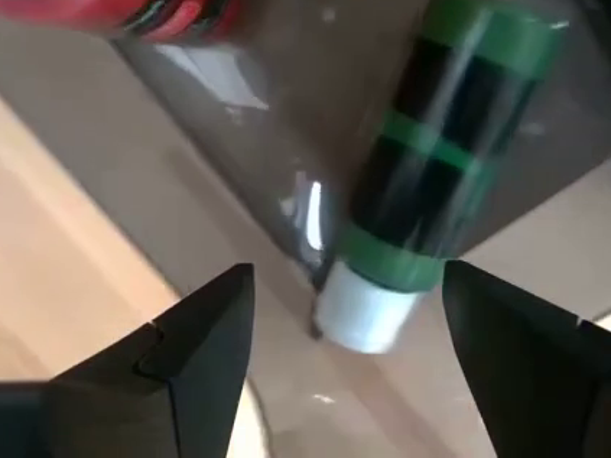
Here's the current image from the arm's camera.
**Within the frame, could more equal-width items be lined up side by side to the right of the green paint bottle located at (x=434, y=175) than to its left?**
no

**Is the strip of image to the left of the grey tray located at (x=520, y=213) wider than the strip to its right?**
yes

